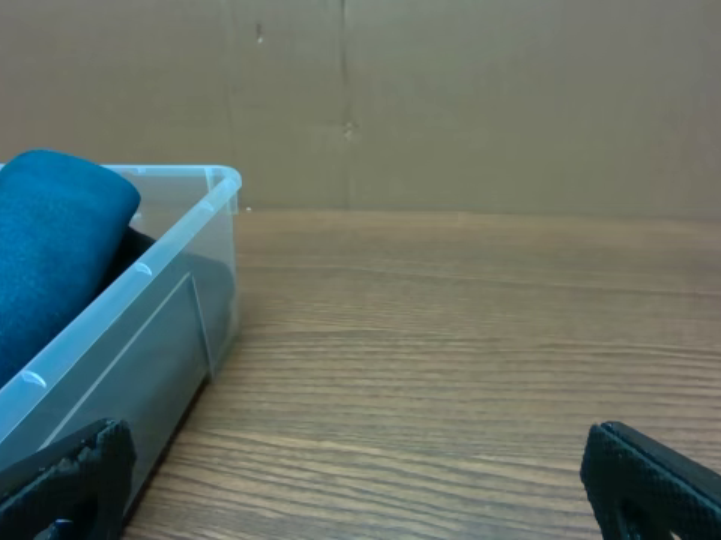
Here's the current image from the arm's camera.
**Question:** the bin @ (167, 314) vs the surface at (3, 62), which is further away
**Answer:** The surface at (3, 62).

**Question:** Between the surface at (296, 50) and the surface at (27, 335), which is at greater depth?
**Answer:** The surface at (296, 50).

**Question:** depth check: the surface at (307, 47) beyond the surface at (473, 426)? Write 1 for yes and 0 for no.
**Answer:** 1

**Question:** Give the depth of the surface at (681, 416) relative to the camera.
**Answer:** 322 millimeters.

